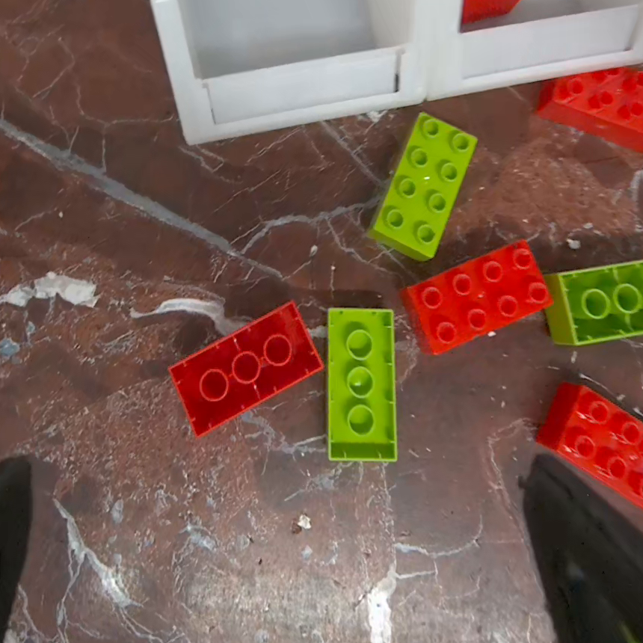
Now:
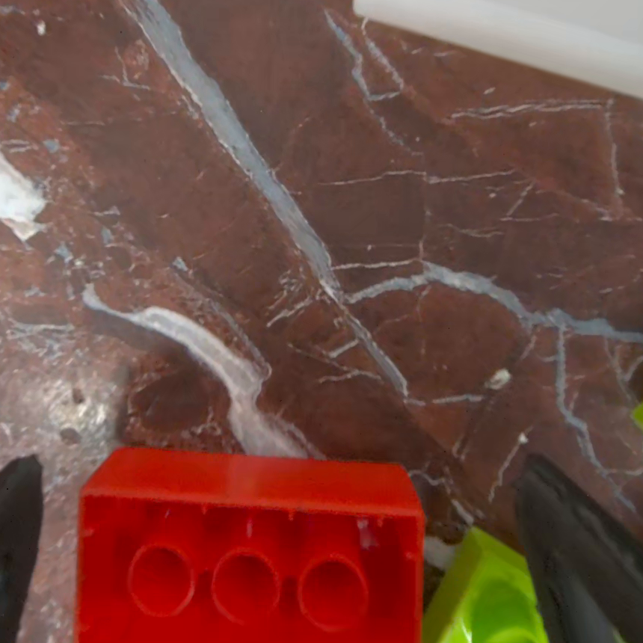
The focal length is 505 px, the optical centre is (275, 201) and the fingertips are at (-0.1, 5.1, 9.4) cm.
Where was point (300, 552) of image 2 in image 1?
[261, 342]
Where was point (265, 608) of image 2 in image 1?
[256, 371]
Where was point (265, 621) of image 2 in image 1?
[258, 376]
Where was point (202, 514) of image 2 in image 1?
[218, 349]
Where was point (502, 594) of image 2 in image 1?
[349, 325]
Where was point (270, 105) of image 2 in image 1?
[174, 195]
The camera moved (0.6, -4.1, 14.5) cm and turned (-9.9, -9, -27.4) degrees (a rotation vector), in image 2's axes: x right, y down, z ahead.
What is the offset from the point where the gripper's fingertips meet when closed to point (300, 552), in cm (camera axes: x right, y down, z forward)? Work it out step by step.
Match in image 1: (261, 342)
Lens distortion: small
With the camera's turn undone = (261, 342) rotated by (9.9, 9, 27.4) degrees = (296, 251)
Disparity in y = 251 - 552 = -301 px
Pixels from centre = 251 - 201 = 50 px
Depth = (focal length × move down - pixels from centre × move ahead) / disparity = (505 × (-4.1) - 50 × 14.5) / (-301) = (-2070.5 - 725) / (-301) = -2795.5 / (-301) = 9.3 cm
Right of the camera ≈ 0.5 cm
Down from the camera ≈ 6.1 cm
Offset = (right, down, depth) - fingertips = (0.5, 6.1, 9.3) - (-0.1, 5.1, 9.4) = (0.6, 1.0, -0.1) cm
Would closing now pinch that exact spot? yes
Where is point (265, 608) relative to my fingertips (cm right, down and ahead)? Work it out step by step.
Match in image 1: (256, 371)
Lens distortion: small
With the camera's turn undone = (256, 371) rotated by (9.9, 9, 27.4) degrees = (279, 273)
Disparity in y = 273 - 608 = -335 px
Pixels from centre = 273 - 201 = 72 px
Depth = (focal length × move down - pixels from centre × move ahead) / disparity = (505 × (-4.1) - 72 × 14.5) / (-335) = (-2070.5 - 1044) / (-335) = -3114.5 / (-335) = 9.3 cm
Right of the camera ≈ -0.2 cm
Down from the camera ≈ 7.0 cm
Offset = (right, down, depth) - fingertips = (-0.2, 7.0, 9.3) - (-0.1, 5.1, 9.4) = (-0.1, 1.9, -0.1) cm
Would closing now pinch that exact spot? maybe
